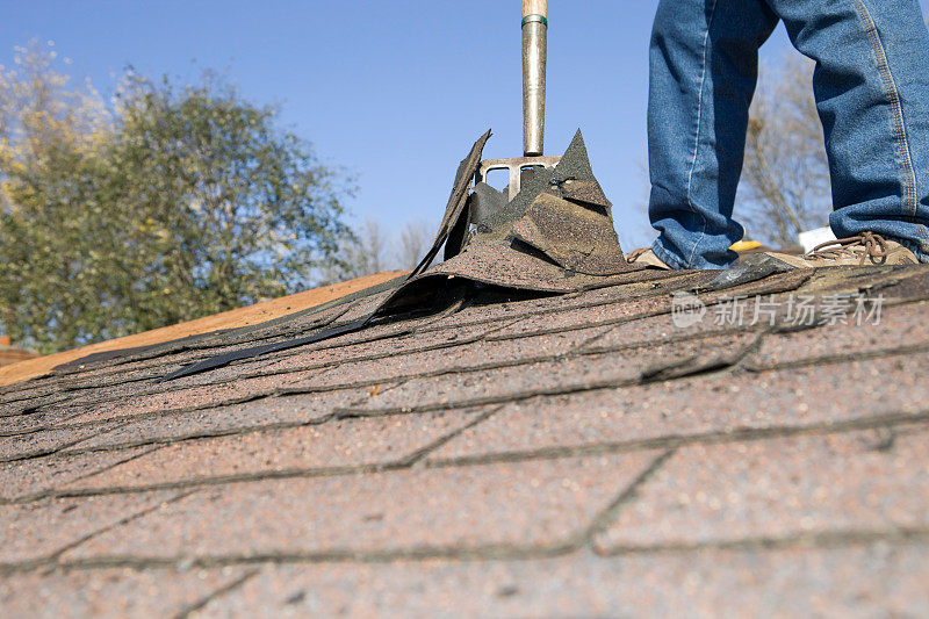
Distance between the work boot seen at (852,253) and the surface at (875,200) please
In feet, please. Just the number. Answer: 0.3
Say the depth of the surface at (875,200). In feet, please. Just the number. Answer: 5.9
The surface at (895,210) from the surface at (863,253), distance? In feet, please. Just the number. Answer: 0.3
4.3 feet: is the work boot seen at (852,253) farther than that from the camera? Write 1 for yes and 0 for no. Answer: 1
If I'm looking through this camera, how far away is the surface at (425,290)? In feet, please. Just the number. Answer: 6.3
